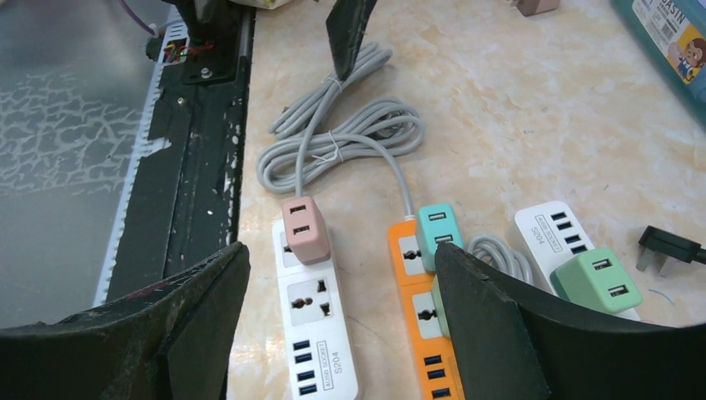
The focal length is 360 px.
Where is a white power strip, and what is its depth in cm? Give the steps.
Pixel: (317, 342)
Edges: (283, 314), (342, 305)
Span in pixels = sqrt((342 - 283)^2 + (314 - 305)^2) = 60 px
Physical span: about 4.8 cm
Distance = focal length * physical span / span in pixels = 360 * 4.8 / 60 = 28.8 cm
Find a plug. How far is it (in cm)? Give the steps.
Pixel: (305, 225)
Edges: (298, 197), (312, 263)
Span in pixels = sqrt((312 - 298)^2 + (263 - 197)^2) = 67 px
Physical span: about 5.4 cm
Distance = focal length * physical span / span in pixels = 360 * 5.4 / 67 = 29.0 cm
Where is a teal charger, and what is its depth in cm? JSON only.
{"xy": [437, 225], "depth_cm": 25.8}
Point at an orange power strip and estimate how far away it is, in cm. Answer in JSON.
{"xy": [432, 349], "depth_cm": 26.1}
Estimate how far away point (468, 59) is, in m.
0.44
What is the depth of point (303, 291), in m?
0.29
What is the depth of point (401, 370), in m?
0.28
